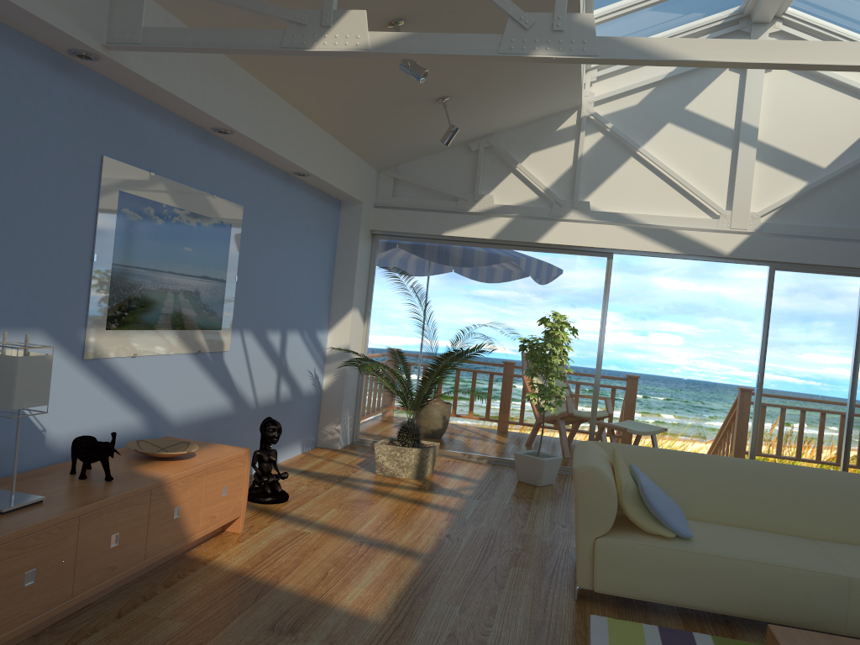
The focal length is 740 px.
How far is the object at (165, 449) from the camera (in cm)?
362.1
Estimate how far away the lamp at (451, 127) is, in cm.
554.7
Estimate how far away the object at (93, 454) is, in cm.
308.6
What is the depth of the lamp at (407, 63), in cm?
417.6
